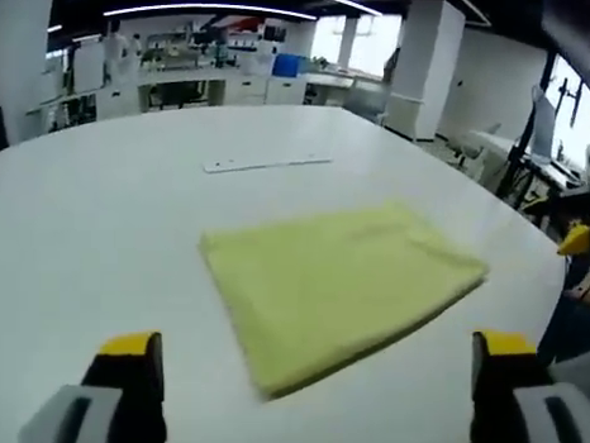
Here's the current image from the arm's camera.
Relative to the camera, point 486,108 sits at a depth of 347.4 centimeters.
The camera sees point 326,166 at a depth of 60.2 centimeters.
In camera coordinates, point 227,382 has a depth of 19.9 centimeters.
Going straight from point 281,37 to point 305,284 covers 559.1 centimeters.
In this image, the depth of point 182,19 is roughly 469.4 centimeters.
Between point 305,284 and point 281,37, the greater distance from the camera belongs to point 281,37.
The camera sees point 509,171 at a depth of 74.7 centimeters.
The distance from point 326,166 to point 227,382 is 50.1 centimeters.
